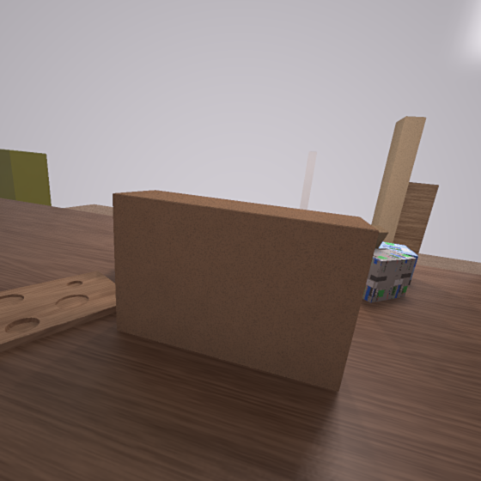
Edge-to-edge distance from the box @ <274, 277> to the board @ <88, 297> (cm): 1.4
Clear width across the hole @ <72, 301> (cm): 3.4
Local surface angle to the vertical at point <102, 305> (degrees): 88
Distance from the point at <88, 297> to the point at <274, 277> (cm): 24.7
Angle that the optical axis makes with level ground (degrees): 15
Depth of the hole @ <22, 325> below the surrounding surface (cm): 0.6
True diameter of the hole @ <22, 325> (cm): 2.8
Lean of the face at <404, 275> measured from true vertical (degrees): 0
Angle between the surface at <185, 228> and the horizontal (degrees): 90
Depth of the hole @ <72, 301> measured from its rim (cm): 0.3
